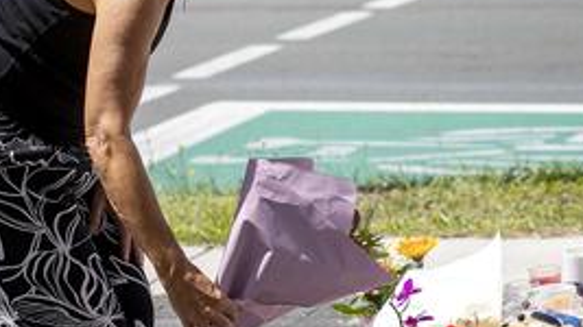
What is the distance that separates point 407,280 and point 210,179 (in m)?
5.17

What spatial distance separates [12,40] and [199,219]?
14.8ft

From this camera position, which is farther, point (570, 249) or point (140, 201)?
point (570, 249)

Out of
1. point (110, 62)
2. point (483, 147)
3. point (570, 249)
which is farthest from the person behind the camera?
point (483, 147)

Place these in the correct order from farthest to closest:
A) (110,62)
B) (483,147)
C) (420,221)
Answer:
(483,147) > (420,221) > (110,62)

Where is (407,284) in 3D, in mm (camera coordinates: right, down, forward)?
(237, 248, 5082)

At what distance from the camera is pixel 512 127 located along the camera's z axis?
1152 centimetres

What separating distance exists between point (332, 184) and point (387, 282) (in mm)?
334

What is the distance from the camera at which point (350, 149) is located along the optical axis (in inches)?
440

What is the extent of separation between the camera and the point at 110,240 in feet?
14.9

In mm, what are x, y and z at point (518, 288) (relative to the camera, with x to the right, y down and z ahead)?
(576, 319, 6290)

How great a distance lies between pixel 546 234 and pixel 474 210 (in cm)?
55

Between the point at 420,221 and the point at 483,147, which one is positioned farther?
the point at 483,147

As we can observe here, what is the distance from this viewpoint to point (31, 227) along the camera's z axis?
4.44 metres

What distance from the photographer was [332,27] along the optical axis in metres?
15.2

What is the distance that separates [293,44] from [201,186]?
4.59m

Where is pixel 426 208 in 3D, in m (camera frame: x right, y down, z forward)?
(0.50, 0.16, 9.11)

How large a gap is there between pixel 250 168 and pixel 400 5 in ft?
38.1

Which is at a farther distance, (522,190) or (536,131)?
(536,131)

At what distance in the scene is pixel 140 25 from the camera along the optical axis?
417cm

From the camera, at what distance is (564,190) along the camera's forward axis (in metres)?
9.24

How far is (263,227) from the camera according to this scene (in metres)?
4.46

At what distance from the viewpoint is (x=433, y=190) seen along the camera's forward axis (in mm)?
9482
